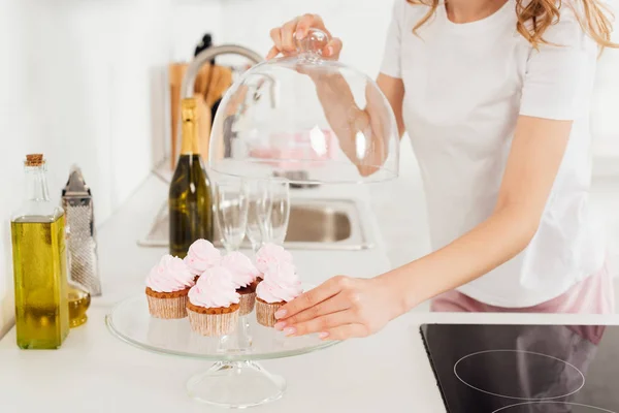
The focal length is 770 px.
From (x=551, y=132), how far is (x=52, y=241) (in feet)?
2.52

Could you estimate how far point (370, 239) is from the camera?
1.79m

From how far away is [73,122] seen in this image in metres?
1.58

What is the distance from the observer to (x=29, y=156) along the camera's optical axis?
3.34ft

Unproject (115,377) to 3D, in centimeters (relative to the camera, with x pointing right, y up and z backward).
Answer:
(-26, -23, -102)

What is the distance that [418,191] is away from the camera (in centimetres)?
334

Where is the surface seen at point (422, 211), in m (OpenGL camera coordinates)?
(0.47, -0.02, -3.19)

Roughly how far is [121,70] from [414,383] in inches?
51.6

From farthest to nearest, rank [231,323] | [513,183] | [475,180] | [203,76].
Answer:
[203,76] > [475,180] > [513,183] > [231,323]

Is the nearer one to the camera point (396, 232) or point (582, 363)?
point (582, 363)

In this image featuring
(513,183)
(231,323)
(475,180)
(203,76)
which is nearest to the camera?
(231,323)

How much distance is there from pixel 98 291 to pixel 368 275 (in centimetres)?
51

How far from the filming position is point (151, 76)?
8.14ft

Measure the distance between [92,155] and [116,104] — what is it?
27 cm

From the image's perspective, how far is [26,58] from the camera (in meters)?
1.27

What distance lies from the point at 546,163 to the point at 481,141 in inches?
10.2

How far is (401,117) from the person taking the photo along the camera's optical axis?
1.68 metres

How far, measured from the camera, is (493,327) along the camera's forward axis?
1.22m

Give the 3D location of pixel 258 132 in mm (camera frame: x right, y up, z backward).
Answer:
(-74, 107, -1121)

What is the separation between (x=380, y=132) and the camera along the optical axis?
1037 millimetres

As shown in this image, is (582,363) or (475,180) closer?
(582,363)

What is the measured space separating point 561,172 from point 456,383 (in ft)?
1.94
